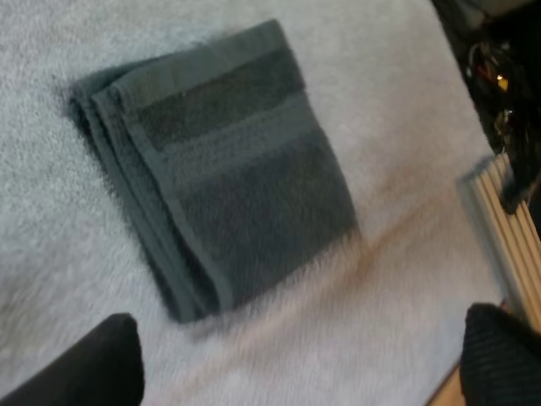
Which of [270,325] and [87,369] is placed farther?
[270,325]

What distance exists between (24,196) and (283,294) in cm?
16.0

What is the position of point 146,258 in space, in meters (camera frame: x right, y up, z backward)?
(-0.065, -0.029, -0.283)

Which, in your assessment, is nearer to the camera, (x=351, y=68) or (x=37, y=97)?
(x=37, y=97)

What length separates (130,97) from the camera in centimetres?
29.2

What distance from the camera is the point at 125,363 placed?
0.293 ft

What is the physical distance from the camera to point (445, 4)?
3.378 ft

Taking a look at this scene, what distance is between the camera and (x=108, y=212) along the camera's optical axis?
0.276 metres

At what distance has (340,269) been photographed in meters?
0.374

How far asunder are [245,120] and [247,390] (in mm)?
166

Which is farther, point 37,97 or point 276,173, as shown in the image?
point 276,173

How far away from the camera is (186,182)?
1.015 ft

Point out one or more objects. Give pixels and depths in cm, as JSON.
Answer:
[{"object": "folded towel", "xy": [217, 166], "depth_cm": 32.6}]

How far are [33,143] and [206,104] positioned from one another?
0.340 ft

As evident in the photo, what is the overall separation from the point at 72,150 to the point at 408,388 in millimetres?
286

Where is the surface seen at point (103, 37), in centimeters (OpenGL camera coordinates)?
(-9.2, 9.2, -30.1)

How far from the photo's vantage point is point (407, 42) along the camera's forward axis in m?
0.500

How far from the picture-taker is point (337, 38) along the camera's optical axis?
1.426 ft
